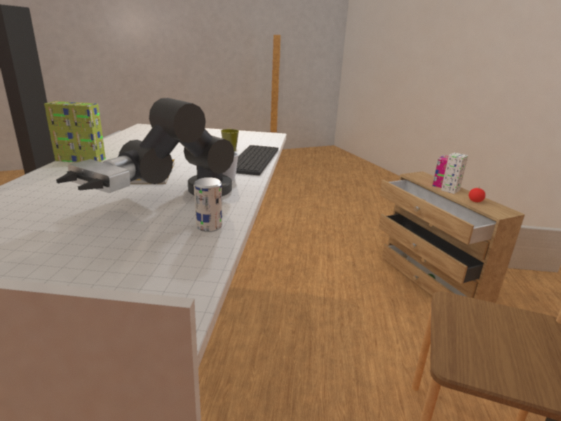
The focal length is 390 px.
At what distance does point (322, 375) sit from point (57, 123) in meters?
1.395

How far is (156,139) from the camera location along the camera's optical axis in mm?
1049

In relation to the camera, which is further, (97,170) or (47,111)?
(47,111)

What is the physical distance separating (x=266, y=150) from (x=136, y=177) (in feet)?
2.249

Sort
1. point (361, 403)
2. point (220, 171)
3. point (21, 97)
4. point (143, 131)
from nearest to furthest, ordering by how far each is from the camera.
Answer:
1. point (220, 171)
2. point (361, 403)
3. point (143, 131)
4. point (21, 97)

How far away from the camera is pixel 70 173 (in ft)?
3.087

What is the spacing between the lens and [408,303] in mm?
2100

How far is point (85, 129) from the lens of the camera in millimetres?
1374

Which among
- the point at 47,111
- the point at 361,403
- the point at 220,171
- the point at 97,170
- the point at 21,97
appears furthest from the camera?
the point at 21,97

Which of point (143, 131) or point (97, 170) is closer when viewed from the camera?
point (97, 170)

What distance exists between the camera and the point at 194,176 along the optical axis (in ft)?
4.073

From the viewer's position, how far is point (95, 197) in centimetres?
114.0

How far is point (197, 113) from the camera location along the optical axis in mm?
1041

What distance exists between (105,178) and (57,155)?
2.125 ft

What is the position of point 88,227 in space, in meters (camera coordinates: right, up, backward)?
(-0.475, -0.042, -0.966)

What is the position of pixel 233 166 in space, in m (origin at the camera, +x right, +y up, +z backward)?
(-0.157, 0.145, -1.296)

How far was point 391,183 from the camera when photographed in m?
2.282

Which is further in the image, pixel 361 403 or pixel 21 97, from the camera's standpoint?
pixel 21 97

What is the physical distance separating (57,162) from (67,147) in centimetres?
6.8

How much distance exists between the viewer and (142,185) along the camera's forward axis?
4.083ft

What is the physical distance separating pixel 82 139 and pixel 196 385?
112.3 centimetres

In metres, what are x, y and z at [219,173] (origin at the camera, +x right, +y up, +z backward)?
(-0.182, 0.109, -1.165)
